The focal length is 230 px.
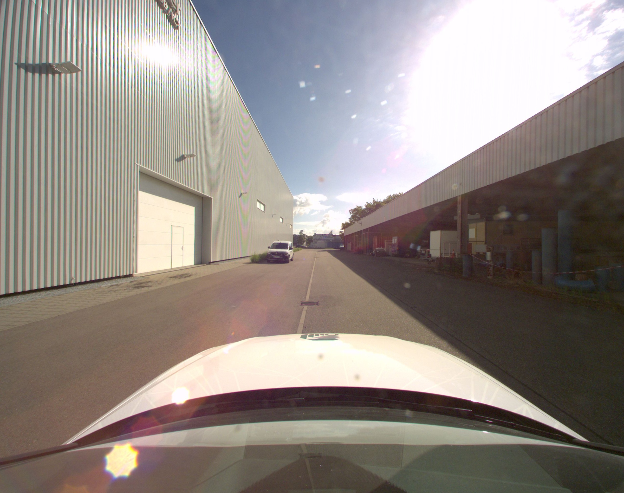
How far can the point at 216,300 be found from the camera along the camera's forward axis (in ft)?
20.5

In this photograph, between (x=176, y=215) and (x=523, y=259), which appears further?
(x=176, y=215)

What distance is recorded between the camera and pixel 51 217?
6265mm

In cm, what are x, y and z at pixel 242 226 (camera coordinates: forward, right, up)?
(2195, -692, 174)

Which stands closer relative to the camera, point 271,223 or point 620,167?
point 620,167

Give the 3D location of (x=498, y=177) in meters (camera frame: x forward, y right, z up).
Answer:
(9.26, 7.23, 2.66)

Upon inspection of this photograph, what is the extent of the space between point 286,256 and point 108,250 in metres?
11.5

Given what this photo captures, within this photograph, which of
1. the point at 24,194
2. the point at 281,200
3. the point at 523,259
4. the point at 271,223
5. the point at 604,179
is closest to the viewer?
the point at 24,194

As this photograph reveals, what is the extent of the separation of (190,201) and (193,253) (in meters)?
3.16

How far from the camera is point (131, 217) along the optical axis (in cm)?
891

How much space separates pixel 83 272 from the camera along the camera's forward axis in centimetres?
712

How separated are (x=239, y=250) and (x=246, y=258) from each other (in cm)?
110

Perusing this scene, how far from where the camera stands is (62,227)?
21.4 ft

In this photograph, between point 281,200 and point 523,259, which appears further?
point 281,200

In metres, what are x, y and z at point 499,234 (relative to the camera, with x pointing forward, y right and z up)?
(12.72, 10.00, 0.59)

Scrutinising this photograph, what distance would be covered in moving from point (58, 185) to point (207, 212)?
30.0ft

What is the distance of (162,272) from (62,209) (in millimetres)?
4987

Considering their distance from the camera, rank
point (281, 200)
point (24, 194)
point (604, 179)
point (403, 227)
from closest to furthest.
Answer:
point (24, 194)
point (604, 179)
point (403, 227)
point (281, 200)

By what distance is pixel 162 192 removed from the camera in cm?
1169

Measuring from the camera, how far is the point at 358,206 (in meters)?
74.1

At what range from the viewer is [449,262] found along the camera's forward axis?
1148cm

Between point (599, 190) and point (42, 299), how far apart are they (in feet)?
84.0

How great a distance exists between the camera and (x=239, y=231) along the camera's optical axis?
21.1m
